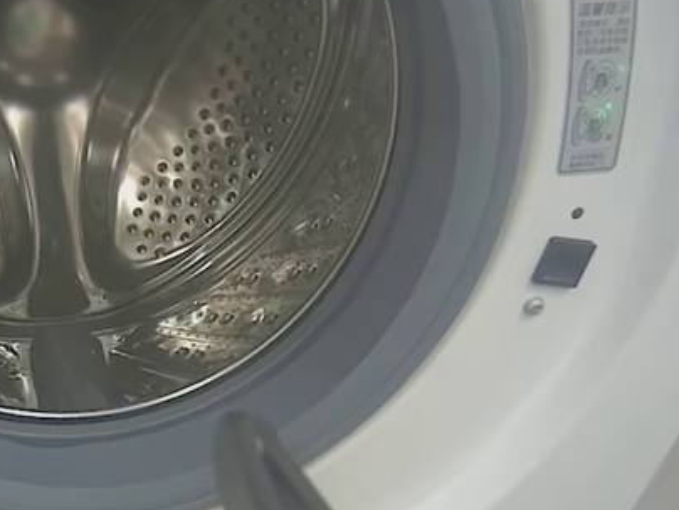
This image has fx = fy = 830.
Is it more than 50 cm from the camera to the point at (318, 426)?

nope

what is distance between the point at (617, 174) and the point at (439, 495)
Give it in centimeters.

16.6 cm

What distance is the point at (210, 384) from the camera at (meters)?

0.418 m from the camera.

